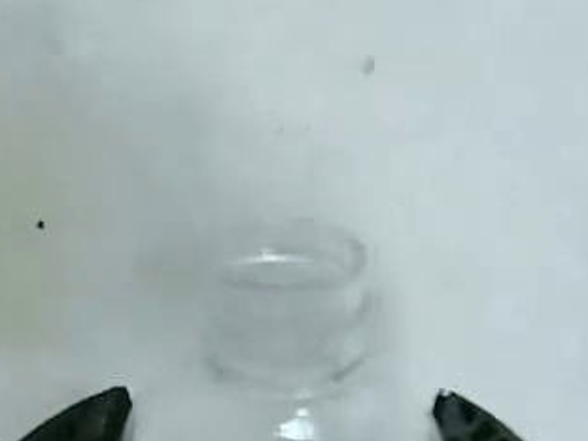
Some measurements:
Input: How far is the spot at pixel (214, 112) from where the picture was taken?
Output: 0.12 m, roughly.
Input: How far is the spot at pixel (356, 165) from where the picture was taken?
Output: 0.13 m, roughly.
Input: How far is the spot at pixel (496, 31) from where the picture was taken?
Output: 0.12 m, roughly.
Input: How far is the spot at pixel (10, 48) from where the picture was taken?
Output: 0.12 m, roughly.
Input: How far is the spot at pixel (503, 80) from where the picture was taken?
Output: 0.12 m, roughly.
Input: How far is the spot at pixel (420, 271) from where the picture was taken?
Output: 0.13 m, roughly.
